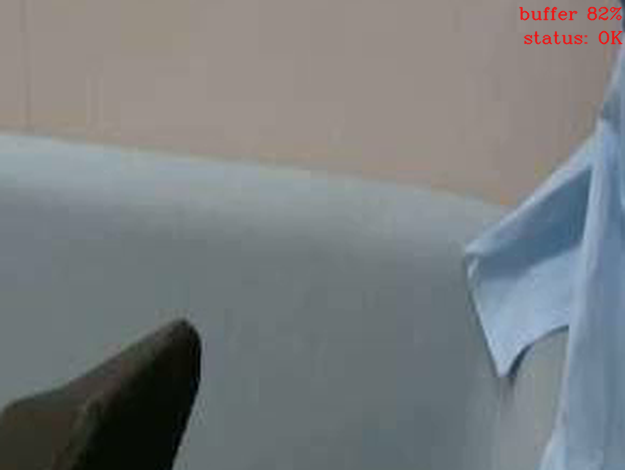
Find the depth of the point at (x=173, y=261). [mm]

About 762 mm.

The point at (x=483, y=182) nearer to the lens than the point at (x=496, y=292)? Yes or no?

No.

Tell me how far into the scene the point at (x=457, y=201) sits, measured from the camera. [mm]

About 747 mm.

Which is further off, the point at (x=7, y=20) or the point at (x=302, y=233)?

The point at (x=7, y=20).

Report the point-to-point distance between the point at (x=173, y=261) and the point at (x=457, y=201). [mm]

About 302 mm.

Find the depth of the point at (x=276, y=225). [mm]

About 747 mm.

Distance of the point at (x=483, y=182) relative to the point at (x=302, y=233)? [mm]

About 214 mm.

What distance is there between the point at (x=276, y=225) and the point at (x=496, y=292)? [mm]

About 232 mm.

